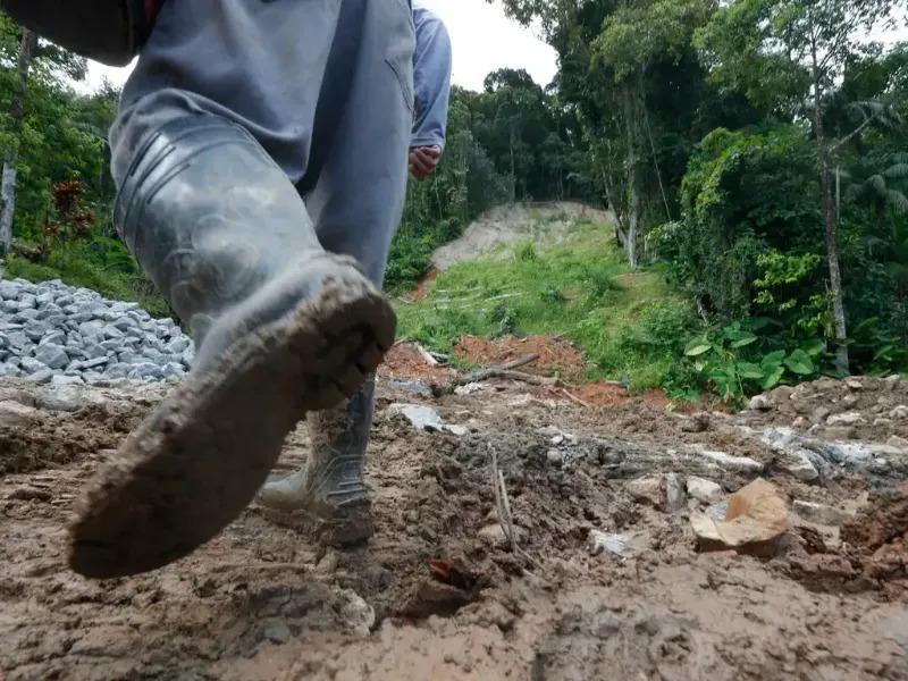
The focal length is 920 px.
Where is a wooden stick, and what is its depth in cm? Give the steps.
Location: (502, 501)
Endpoints: (489, 443), (513, 551)
Apparent size = sqrt((513 - 489)^2 + (551 - 443)^2) = 111 px
Actual size ≈ 14.5 cm
Depth = focal length * actual size / apparent size = 920 * 14.5 / 111 = 120.2 cm
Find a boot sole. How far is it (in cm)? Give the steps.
Location: (226, 431)
Endpoints: (74, 570), (378, 293)
Apparent size = sqrt((378 - 74)^2 + (570 - 293)^2) = 411 px
Actual size ≈ 32.7 cm
Depth = focal length * actual size / apparent size = 920 * 32.7 / 411 = 73.2 cm
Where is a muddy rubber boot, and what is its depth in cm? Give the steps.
Location: (240, 333)
Endpoints: (171, 561), (267, 156)
Apparent size = sqrt((267 - 171)^2 + (561 - 156)^2) = 416 px
Actual size ≈ 34.0 cm
Depth = focal length * actual size / apparent size = 920 * 34.0 / 416 = 75.2 cm
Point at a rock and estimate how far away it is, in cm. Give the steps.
Location: (746, 522)
Endpoints: (697, 541), (787, 505)
Apparent size = sqrt((787 - 697)^2 + (541 - 505)^2) = 97 px
Actual size ≈ 12.0 cm
Depth = focal length * actual size / apparent size = 920 * 12.0 / 97 = 113.8 cm
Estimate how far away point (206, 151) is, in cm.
83.9
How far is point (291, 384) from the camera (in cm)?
74.2
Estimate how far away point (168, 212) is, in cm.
82.4
